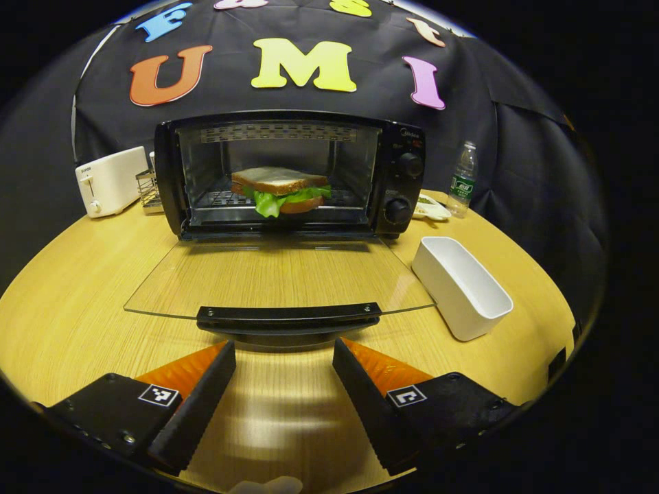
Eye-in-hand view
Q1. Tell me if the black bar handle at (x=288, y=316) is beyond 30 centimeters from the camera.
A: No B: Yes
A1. A: No

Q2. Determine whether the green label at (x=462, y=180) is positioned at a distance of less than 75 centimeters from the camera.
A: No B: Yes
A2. B: Yes

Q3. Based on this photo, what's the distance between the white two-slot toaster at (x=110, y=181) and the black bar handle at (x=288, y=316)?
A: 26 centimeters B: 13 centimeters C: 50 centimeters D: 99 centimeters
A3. C: 50 centimeters

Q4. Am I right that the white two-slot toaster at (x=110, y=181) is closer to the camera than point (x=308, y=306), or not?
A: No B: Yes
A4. A: No

